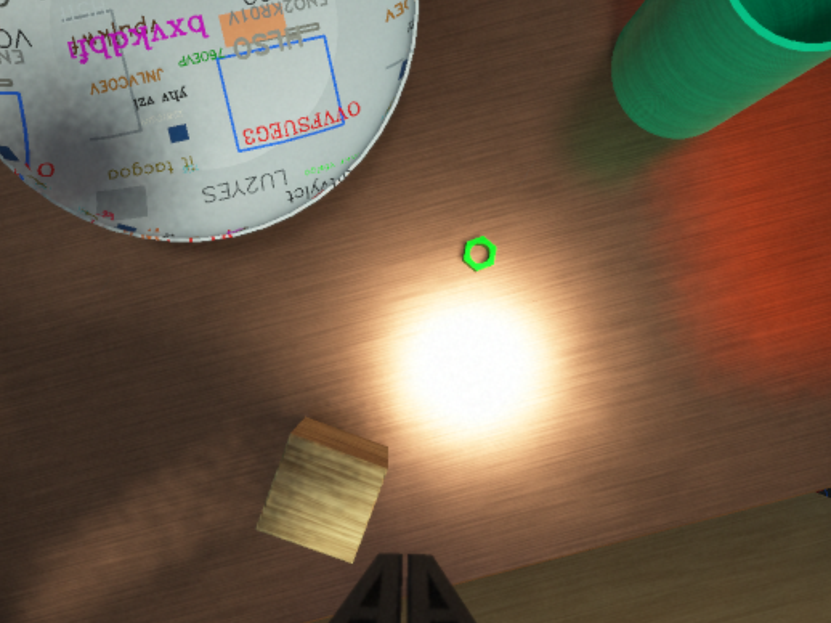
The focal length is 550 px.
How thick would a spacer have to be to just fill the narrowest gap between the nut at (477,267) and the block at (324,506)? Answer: ~0.106m.
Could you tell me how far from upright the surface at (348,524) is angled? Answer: ~90 degrees.
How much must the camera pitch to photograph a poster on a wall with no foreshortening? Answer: ~87 degrees.
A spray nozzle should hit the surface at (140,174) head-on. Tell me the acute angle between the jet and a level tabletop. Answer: ~72 degrees.
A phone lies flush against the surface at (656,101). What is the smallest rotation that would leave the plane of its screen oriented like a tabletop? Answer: ~90 degrees.
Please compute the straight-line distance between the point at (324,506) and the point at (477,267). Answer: ~0.143m.
